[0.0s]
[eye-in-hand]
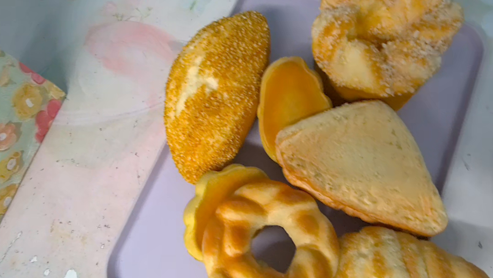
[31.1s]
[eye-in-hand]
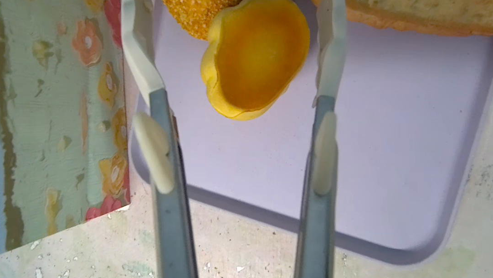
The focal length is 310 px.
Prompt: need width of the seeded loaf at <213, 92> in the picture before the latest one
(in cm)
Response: 8.9 cm

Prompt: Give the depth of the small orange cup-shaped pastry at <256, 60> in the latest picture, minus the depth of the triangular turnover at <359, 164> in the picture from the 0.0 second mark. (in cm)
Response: -4.5 cm

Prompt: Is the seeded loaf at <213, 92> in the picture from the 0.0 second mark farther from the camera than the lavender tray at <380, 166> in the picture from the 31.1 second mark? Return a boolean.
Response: true

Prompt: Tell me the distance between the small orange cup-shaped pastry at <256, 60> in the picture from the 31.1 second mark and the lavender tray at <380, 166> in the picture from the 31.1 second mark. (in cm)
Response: 12.5 cm

